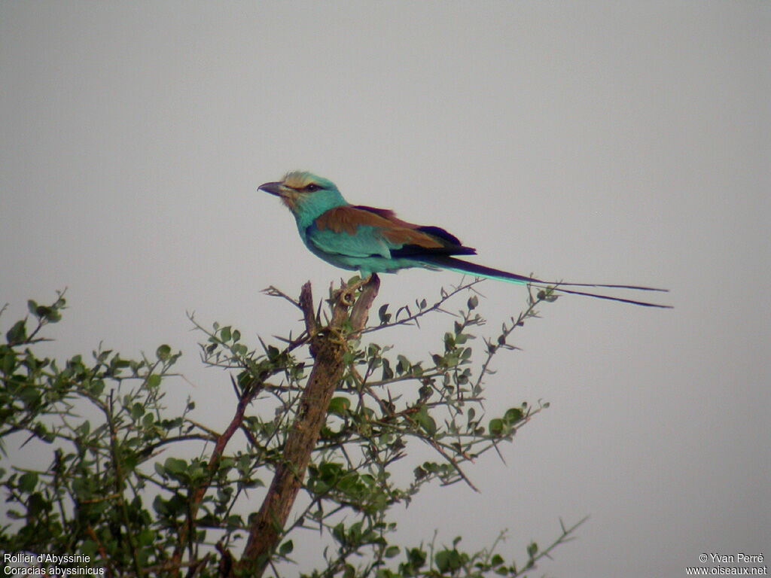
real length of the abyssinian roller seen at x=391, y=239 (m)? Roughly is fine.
A ruler laid along the abyssinian roller seen at x=391, y=239 would read about 0.41 m.
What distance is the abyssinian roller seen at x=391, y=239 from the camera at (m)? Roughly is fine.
The abyssinian roller seen at x=391, y=239 is at a depth of 1.01 m.
